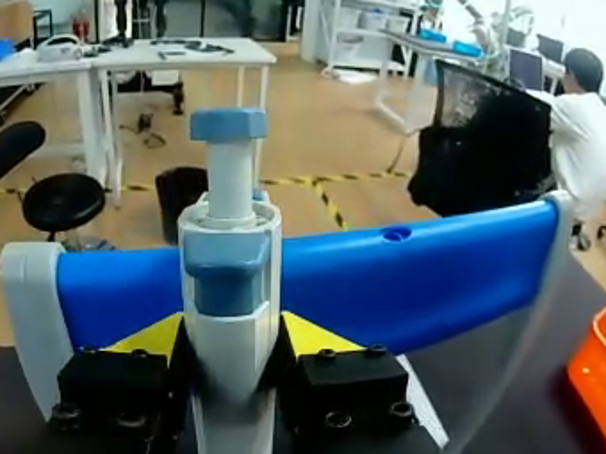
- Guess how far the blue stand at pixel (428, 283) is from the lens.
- 169 mm from the camera.
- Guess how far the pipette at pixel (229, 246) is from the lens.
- 80 mm from the camera.
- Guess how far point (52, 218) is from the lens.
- 1066 mm from the camera.
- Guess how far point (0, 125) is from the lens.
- 2149 mm from the camera.
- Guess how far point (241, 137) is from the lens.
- 81 mm from the camera.
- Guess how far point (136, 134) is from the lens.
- 2373 mm from the camera.
